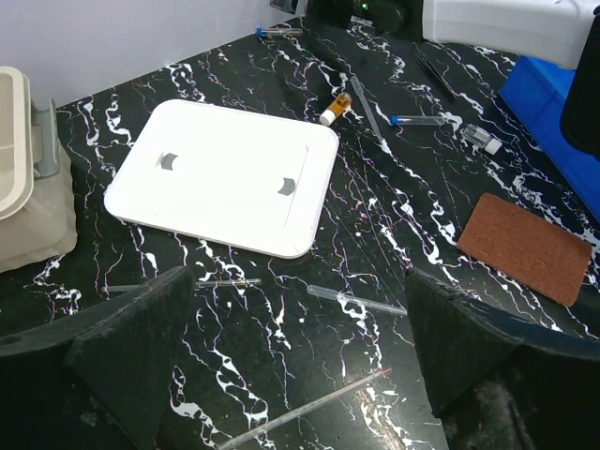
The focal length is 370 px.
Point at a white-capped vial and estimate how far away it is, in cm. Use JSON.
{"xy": [475, 135], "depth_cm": 55.2}
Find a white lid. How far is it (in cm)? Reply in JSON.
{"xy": [328, 117], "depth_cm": 55.8}
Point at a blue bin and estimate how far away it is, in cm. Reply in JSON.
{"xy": [536, 88], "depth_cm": 52.4}
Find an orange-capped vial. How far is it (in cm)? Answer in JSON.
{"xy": [342, 102], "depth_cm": 58.6}
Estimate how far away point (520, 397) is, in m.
0.071
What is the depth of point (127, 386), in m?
0.095
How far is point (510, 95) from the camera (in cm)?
57.6
